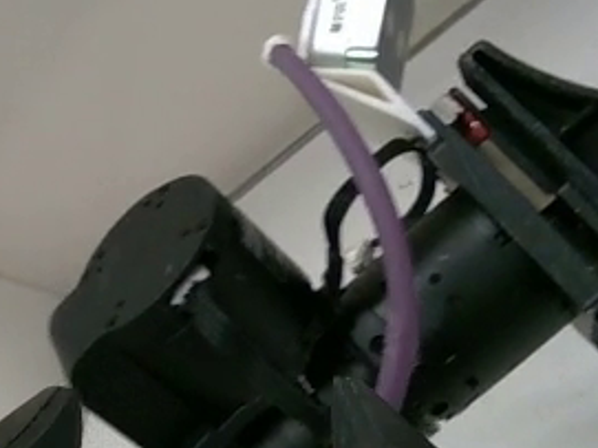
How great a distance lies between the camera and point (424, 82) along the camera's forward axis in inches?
27.34

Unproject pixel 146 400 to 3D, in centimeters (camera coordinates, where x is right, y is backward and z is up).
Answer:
(-4.4, -24.4, -5.0)

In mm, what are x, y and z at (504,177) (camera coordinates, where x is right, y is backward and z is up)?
(59, -260, 13)

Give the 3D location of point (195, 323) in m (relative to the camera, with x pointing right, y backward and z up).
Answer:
(-0.028, -0.230, -0.026)

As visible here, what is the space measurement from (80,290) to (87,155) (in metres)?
0.63

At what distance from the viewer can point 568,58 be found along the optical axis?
0.57 metres

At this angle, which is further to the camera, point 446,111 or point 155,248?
point 446,111

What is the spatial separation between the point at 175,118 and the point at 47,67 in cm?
12.5

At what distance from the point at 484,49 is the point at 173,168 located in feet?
2.09

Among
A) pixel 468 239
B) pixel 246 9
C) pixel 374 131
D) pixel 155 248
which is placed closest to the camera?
pixel 155 248

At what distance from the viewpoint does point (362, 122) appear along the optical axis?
296 mm

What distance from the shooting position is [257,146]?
2.784 feet

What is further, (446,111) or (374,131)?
(374,131)

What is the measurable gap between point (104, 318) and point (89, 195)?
27.66 inches

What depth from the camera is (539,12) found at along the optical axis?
0.62 m

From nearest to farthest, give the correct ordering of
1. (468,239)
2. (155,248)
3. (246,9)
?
(155,248) → (468,239) → (246,9)

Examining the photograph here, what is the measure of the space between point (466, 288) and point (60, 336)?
120mm

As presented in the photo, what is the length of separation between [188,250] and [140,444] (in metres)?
0.07

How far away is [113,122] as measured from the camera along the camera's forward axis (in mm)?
824

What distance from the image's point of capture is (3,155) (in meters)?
0.86

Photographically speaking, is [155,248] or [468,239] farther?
[468,239]

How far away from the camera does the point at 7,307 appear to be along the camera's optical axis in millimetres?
1040

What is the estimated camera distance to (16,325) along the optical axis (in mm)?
1034
